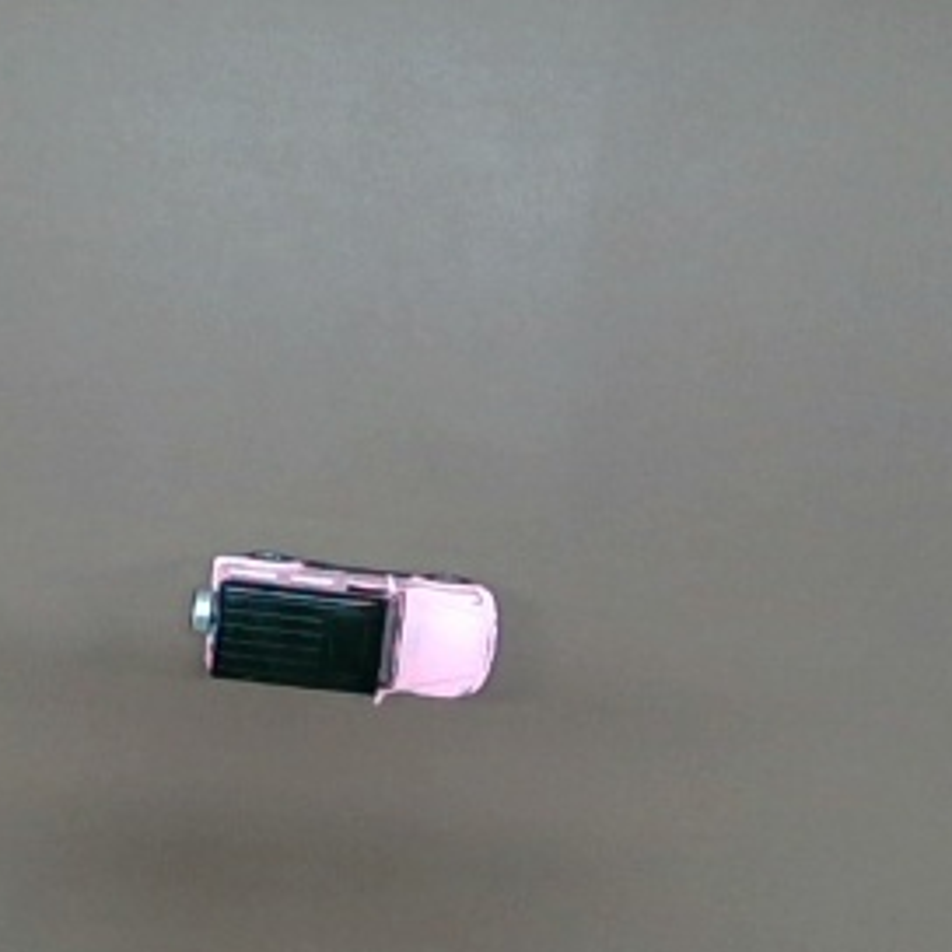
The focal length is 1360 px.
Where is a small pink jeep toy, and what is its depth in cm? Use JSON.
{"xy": [285, 617], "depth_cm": 57.0}
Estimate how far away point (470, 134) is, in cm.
58.2
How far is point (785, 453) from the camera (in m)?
0.602
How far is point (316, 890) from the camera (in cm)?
63.3
